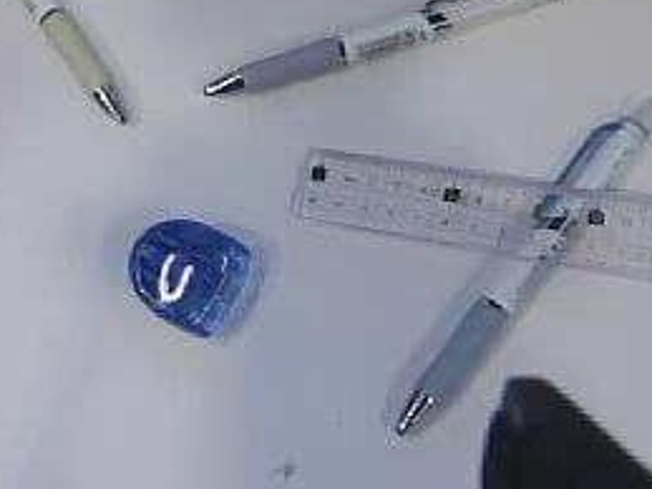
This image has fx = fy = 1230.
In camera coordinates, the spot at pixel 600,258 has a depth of 0.437 m.
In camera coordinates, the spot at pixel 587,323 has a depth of 0.436 m.
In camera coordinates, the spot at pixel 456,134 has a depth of 0.457 m.
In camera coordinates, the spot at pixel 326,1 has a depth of 0.475 m.
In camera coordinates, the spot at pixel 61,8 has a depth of 0.478 m.
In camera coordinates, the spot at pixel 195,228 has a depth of 0.440 m.
